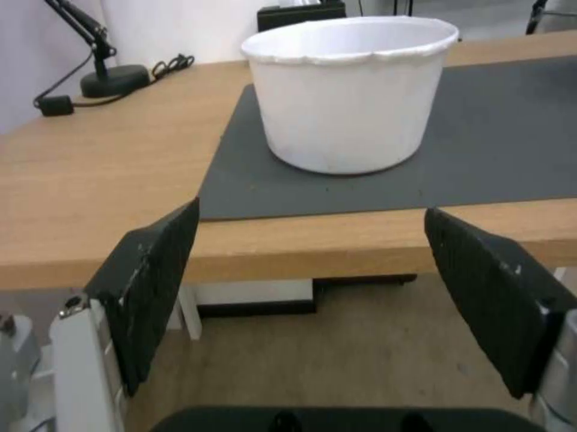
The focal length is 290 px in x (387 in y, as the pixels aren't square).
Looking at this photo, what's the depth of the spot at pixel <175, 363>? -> Around 1084mm
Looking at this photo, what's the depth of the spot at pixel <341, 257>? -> Around 240mm
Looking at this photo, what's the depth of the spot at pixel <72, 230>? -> Around 286mm
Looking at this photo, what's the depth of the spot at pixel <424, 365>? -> Around 991mm
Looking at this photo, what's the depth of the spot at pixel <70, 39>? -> Around 768mm
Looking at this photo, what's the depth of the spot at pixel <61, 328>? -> Around 69mm
